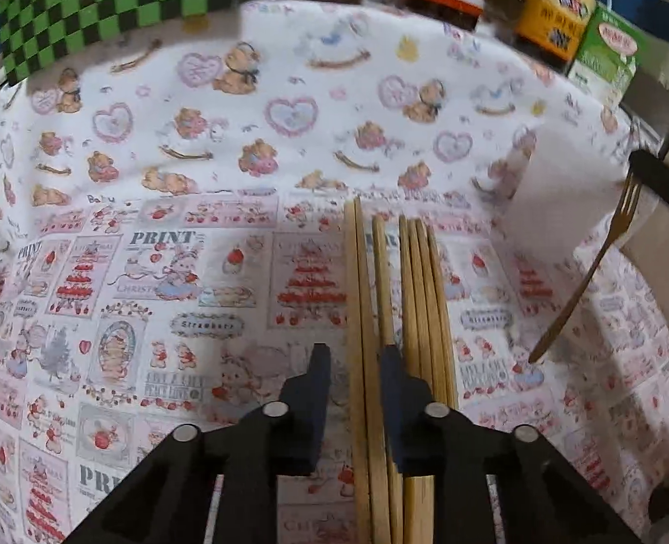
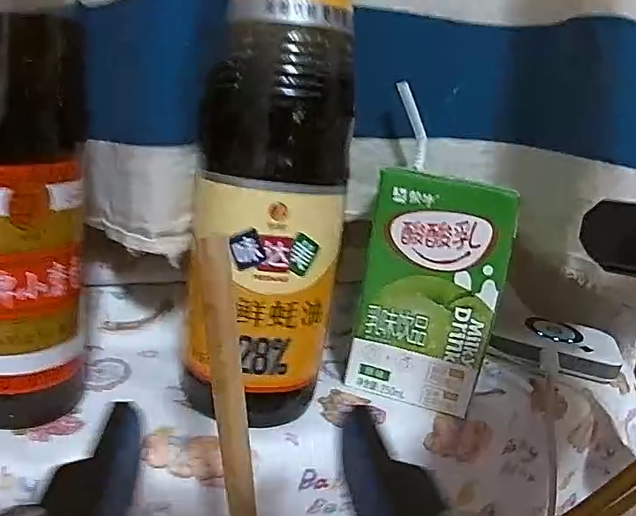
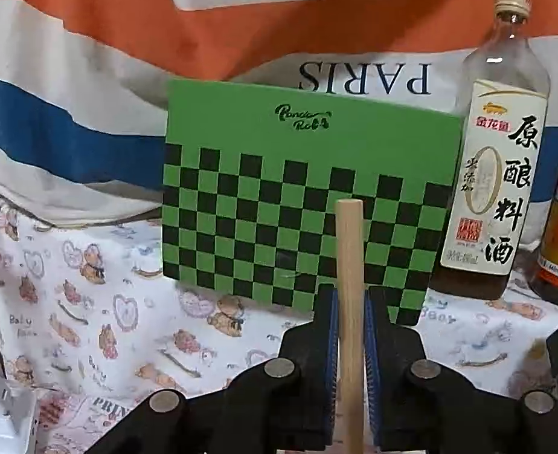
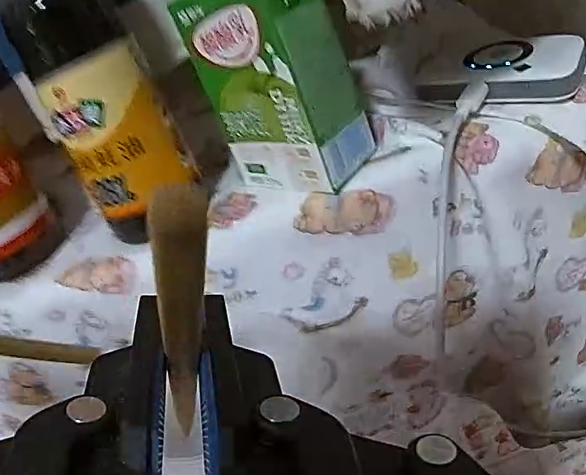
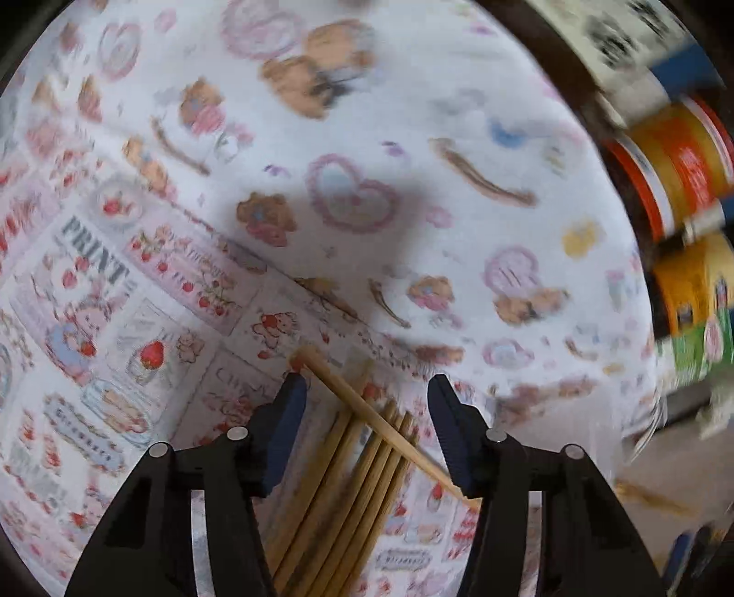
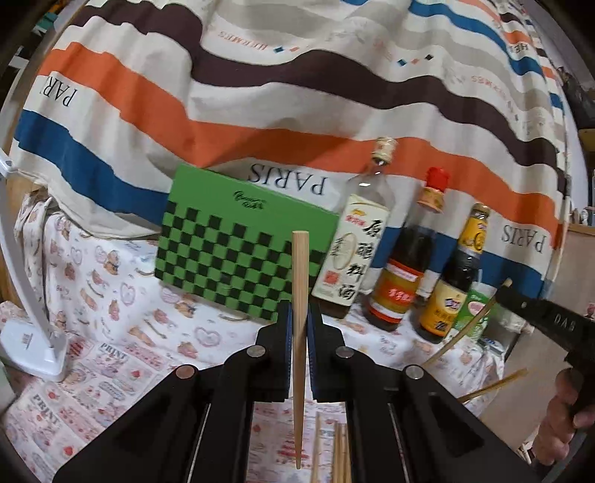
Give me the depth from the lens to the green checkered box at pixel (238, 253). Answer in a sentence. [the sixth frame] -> The green checkered box at pixel (238, 253) lies at roughly 0.224 m from the camera.
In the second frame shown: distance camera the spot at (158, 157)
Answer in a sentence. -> From the lens, the spot at (158, 157) is about 0.211 m away.
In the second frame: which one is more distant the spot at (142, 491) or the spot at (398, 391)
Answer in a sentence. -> Out of the spot at (142, 491) and the spot at (398, 391), the one further from the camera is the spot at (398, 391).
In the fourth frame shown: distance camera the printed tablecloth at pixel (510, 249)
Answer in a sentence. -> The printed tablecloth at pixel (510, 249) appears at a camera distance of 0.248 m.
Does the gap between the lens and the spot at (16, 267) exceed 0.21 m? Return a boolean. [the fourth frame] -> true
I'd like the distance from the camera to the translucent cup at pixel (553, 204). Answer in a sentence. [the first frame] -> Seen from the camera, the translucent cup at pixel (553, 204) lies at a depth of 0.186 m.
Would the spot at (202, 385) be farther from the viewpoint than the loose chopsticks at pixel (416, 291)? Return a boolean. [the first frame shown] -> false
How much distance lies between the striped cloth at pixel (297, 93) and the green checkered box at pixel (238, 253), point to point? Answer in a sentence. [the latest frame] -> From the striped cloth at pixel (297, 93) to the green checkered box at pixel (238, 253) it is 0.212 m.
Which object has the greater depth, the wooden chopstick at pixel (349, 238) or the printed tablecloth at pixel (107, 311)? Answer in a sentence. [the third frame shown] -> Of the wooden chopstick at pixel (349, 238) and the printed tablecloth at pixel (107, 311), the more distant from the viewpoint is the printed tablecloth.
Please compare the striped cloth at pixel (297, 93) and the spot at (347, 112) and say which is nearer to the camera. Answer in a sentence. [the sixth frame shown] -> In the depth comparison of the striped cloth at pixel (297, 93) and the spot at (347, 112), the closer one is the striped cloth at pixel (297, 93).
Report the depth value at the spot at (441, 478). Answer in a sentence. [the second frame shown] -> Relative to the camera, the spot at (441, 478) sits at a depth of 0.253 m.
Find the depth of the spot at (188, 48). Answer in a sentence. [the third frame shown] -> The camera sees the spot at (188, 48) at a depth of 0.276 m.
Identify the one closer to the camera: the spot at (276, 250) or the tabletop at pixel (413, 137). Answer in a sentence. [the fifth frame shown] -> From the camera's viewpoint, the closer of the spot at (276, 250) and the tabletop at pixel (413, 137) is the tabletop at pixel (413, 137).
